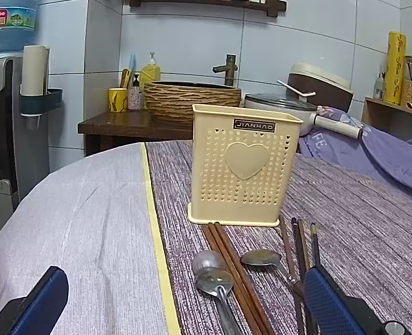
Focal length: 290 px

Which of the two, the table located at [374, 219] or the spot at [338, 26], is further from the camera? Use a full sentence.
Ranking the table located at [374, 219] and the spot at [338, 26] by depth, the farther comes out as the spot at [338, 26].
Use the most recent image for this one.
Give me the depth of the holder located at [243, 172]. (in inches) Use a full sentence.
Relative to the camera, the holder located at [243, 172] sits at a depth of 14.8 inches.
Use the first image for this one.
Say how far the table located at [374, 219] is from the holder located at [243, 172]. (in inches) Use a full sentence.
distance from the table located at [374, 219] to the holder located at [243, 172] is roughly 10.8 inches
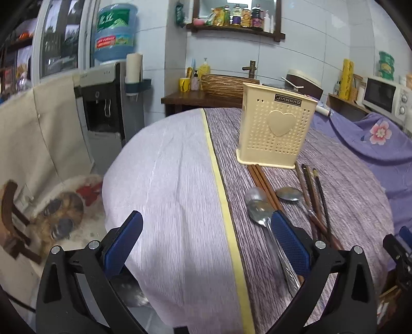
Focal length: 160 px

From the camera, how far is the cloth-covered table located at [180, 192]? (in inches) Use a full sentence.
Looking through the camera, the cloth-covered table located at [180, 192] is about 9.3 inches away.
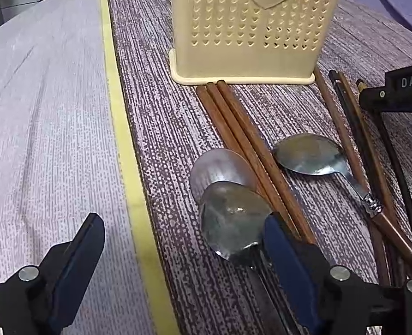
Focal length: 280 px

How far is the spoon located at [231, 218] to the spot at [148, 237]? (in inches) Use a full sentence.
The actual distance between the spoon located at [231, 218] and the spot at [148, 237] is close to 1.7 inches.
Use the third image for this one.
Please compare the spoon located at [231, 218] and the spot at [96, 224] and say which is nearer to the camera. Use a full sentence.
Comparing the spoon located at [231, 218] with the spot at [96, 224], the nearer to the camera is the spot at [96, 224].
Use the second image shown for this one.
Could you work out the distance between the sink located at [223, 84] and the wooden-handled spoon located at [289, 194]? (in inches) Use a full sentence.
The straight-line distance between the sink located at [223, 84] and the wooden-handled spoon located at [289, 194] is 29.9 inches.
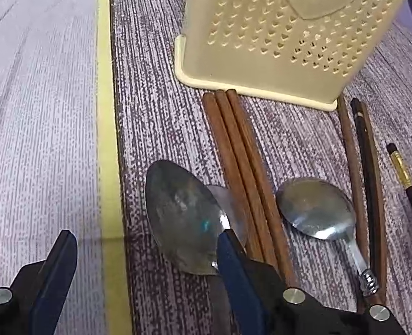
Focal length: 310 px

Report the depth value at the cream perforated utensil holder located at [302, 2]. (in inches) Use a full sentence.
Along the camera's viewing axis, the cream perforated utensil holder located at [302, 2] is 6.0 inches out.
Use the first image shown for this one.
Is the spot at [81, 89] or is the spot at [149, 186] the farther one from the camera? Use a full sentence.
When the spot at [81, 89] and the spot at [149, 186] are compared by camera distance, the farther is the spot at [81, 89].
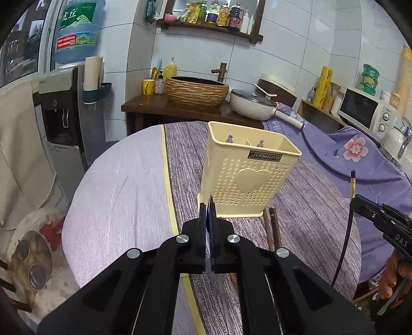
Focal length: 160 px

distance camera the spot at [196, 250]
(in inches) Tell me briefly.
The spot at [196, 250] sits 2.9 inches from the camera.
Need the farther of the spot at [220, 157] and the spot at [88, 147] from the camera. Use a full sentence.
Comparing how far the spot at [220, 157] and the spot at [88, 147] are from the camera, the farther is the spot at [88, 147].
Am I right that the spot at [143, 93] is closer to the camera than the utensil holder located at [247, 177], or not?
No.
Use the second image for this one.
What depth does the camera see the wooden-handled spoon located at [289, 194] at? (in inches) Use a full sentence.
The estimated depth of the wooden-handled spoon located at [289, 194] from the camera is 9.0 inches.
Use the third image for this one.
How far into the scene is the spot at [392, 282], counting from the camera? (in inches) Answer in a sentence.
The distance between the camera and the spot at [392, 282] comes out to 5.0 inches.
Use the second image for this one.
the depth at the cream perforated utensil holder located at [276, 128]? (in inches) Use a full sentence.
The camera sees the cream perforated utensil holder located at [276, 128] at a depth of 10.3 inches.
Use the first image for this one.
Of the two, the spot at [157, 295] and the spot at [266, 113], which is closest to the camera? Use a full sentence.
Comparing the spot at [157, 295] with the spot at [266, 113], the nearer to the camera is the spot at [157, 295].
